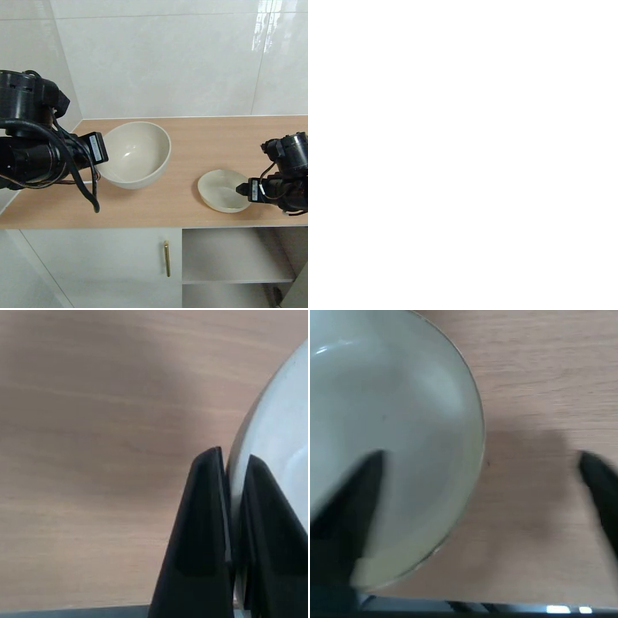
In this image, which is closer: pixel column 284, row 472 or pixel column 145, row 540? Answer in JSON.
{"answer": "pixel column 284, row 472"}
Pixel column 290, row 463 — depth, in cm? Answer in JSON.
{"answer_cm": 15.3}
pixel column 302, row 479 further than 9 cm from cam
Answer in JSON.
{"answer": true}
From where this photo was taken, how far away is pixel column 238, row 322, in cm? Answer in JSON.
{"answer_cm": 30.7}
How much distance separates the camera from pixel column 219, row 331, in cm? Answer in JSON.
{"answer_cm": 29.7}
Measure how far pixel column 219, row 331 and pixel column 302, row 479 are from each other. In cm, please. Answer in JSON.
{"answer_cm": 18.1}
